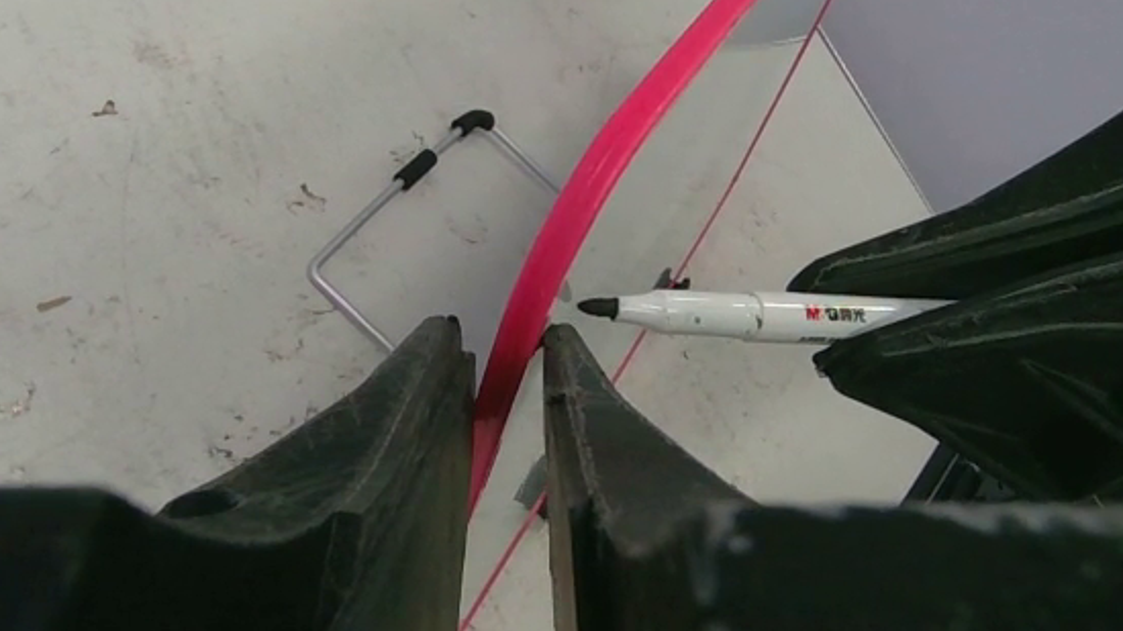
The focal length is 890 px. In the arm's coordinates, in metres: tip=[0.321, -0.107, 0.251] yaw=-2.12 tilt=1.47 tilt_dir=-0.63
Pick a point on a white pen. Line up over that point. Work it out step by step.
White pen: pixel (756, 317)
Spot straight below the gripper: (122, 566)
Error right in the picture ≈ 0.047 m
Error up in the picture ≈ 0.012 m
Picture right, in the arm's axes = (cos(yaw), sin(yaw)) = (cos(-2.12), sin(-2.12)) = (-0.522, -0.853)
Picture up, in the arm's axes = (-sin(yaw), cos(yaw)) = (0.853, -0.522)
Move = error right · picture right + error up · picture up = 0.047 · (-0.522, -0.853) + 0.012 · (0.853, -0.522) = (-0.014, -0.046) m
Target = tip + move = (0.321, -0.107) + (-0.014, -0.046) = (0.307, -0.153) m
Length of the move = √((-0.014)² + (-0.046)²) = 0.048 m
Lined up before the move (within 0.02 m)? 0.048 ≥ 0.02, so no
